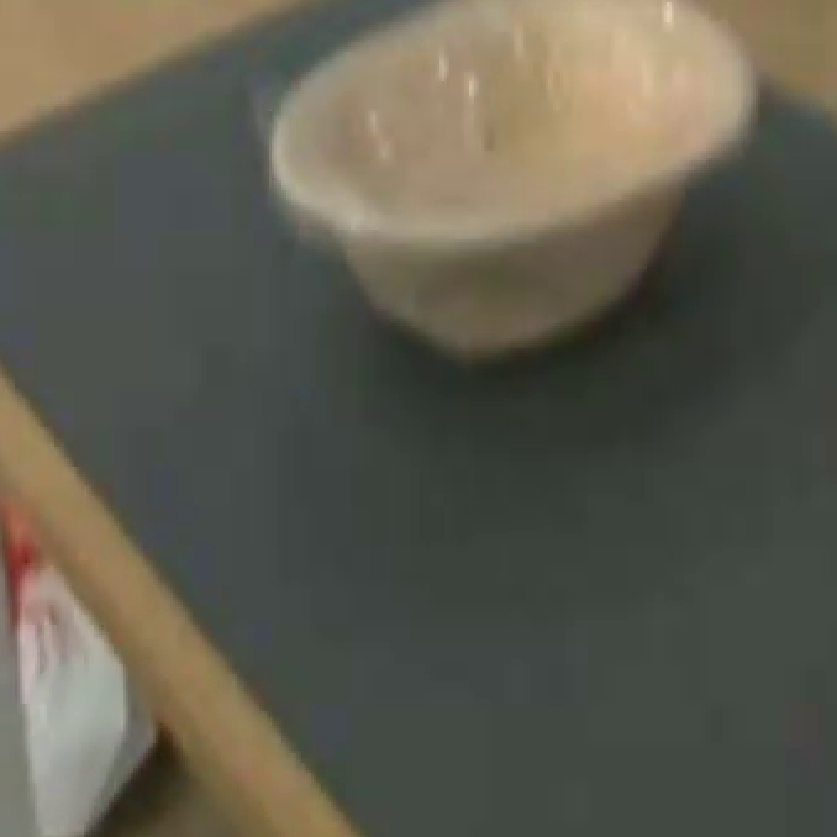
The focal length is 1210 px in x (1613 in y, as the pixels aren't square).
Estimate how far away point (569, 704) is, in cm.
36.6
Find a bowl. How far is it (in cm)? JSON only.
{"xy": [512, 154], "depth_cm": 54.4}
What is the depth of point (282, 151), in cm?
46.5
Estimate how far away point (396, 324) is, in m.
0.50
